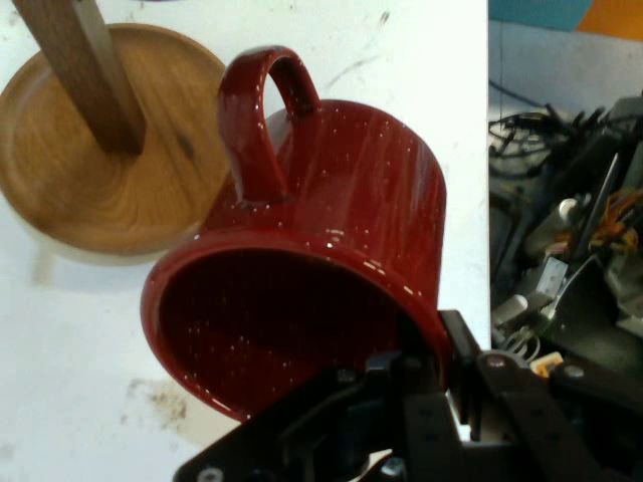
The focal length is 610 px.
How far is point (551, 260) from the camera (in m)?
0.628
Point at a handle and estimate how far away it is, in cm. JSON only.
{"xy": [72, 35], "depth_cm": 25.9}
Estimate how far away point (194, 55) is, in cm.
38.1
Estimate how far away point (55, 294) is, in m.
0.347
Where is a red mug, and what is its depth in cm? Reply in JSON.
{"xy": [317, 243], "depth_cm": 14.3}
